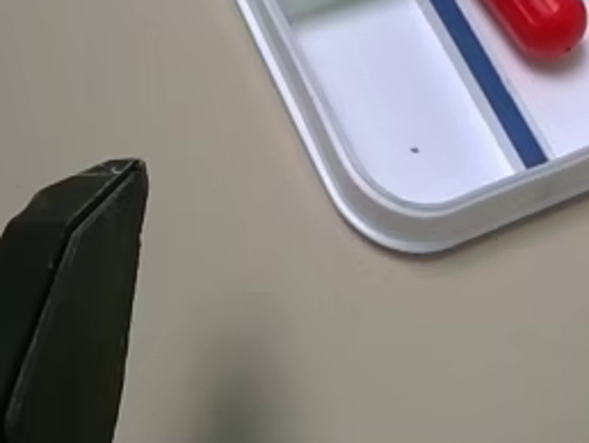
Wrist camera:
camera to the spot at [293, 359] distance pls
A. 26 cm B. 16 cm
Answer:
B
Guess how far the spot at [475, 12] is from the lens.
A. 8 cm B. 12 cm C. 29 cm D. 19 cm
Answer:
D
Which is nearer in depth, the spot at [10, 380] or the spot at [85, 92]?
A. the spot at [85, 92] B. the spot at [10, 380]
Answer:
B
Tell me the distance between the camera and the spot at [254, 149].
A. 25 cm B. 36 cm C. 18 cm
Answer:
C
